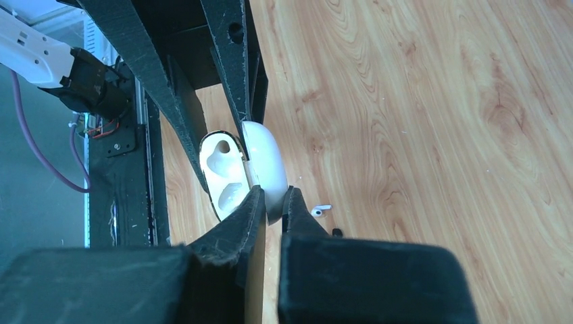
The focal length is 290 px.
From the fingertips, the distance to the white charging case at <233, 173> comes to 0.9 inches.
